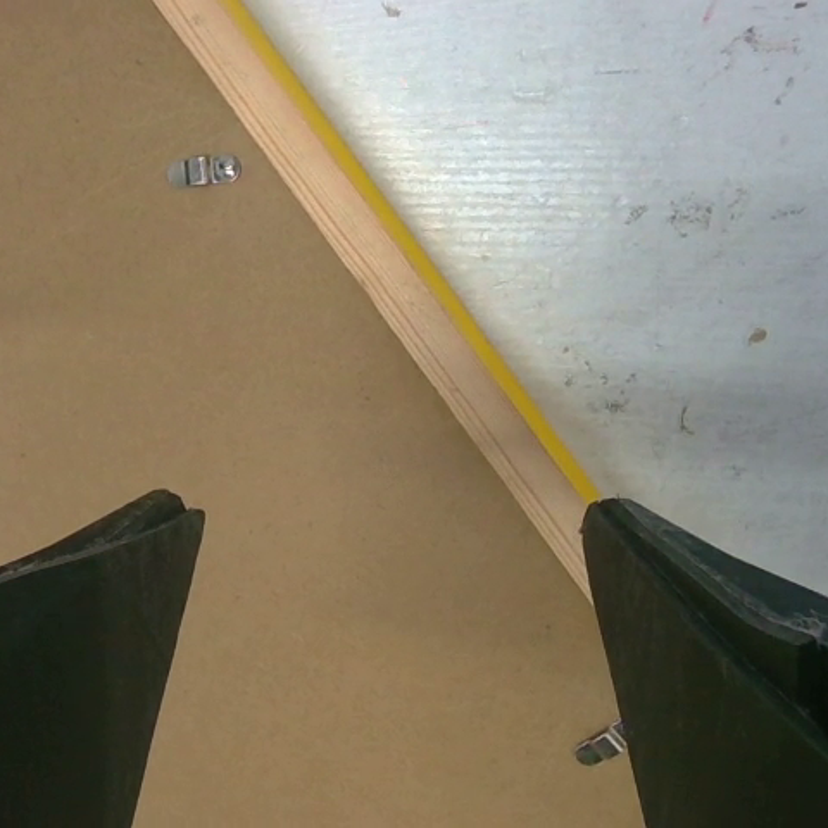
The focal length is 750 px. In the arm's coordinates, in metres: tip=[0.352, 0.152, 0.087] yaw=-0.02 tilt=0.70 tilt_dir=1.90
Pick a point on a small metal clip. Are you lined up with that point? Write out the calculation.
Small metal clip: at (602, 746)
Spot straight below the gripper: (456, 427)
Gap right in the image ≈ 0.046 m
Gap up in the image ≈ -0.096 m
Image right, in the arm's axes = (cos(yaw), sin(yaw)) = (cos(-0.02), sin(-0.02)) = (1.000, -0.020)
Image up, in the arm's axes = (-sin(yaw), cos(yaw)) = (0.020, 1.000)
Move = gap right × image right + gap up × image up = 0.046 × (1.000, -0.020) + (-0.096) × (0.020, 1.000) = (0.044, -0.097) m
Target = tip + move = (0.352, 0.152) + (0.044, -0.097) = (0.396, 0.055) m
Length of the move = √(0.044² + (-0.097)²) = 0.107 m
Lined up (within 0.02 m)? 0.107 ≥ 0.02, so no
